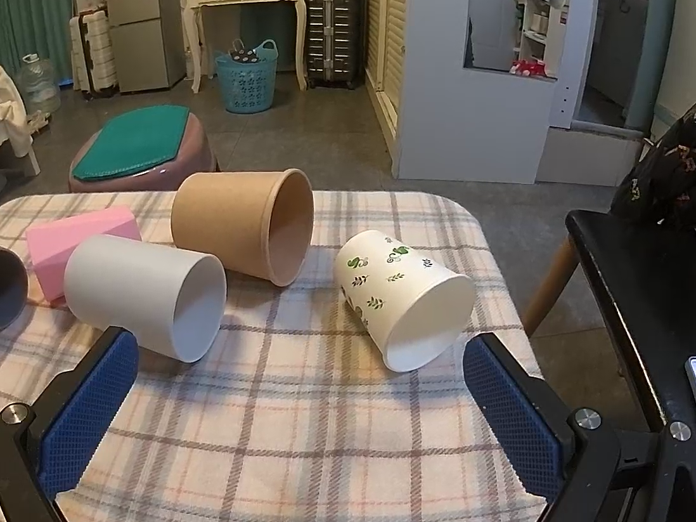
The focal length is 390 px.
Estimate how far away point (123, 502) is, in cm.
15.8
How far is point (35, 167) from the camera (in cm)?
154.6
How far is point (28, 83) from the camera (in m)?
2.125
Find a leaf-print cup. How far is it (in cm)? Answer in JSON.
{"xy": [410, 303], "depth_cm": 19.9}
